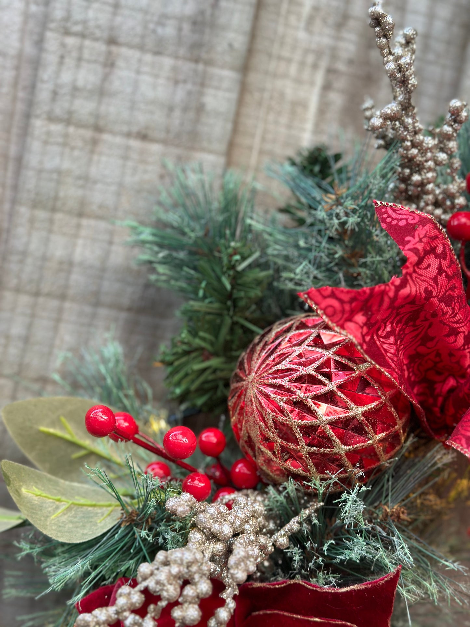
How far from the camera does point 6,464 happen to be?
0.37 metres

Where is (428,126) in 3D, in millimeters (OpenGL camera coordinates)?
(203, 197, -511)

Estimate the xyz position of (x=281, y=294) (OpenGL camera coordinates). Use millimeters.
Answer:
(50, 21, -522)

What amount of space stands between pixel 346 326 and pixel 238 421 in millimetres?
134

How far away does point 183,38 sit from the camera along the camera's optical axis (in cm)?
55

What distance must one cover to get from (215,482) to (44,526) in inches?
5.7

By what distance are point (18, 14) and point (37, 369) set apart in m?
0.41

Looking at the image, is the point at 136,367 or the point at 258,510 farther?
the point at 136,367

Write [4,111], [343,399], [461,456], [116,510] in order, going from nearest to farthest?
[343,399]
[116,510]
[461,456]
[4,111]

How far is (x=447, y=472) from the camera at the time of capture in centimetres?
43

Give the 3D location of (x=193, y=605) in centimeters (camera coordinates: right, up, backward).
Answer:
(-2, -16, -27)

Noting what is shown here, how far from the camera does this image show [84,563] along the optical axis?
1.15 feet

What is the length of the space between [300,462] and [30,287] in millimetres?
403

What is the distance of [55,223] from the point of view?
0.57 metres

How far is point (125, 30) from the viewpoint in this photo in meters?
0.54

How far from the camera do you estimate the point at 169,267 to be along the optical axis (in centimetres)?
53

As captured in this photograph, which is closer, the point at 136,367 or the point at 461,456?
the point at 461,456

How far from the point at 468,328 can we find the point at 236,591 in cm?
23

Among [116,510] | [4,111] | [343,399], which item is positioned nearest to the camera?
[343,399]

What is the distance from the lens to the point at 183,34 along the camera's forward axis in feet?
1.81

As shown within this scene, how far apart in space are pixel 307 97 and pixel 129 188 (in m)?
0.24

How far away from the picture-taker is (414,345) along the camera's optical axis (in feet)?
1.11

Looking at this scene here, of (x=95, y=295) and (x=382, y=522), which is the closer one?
(x=382, y=522)
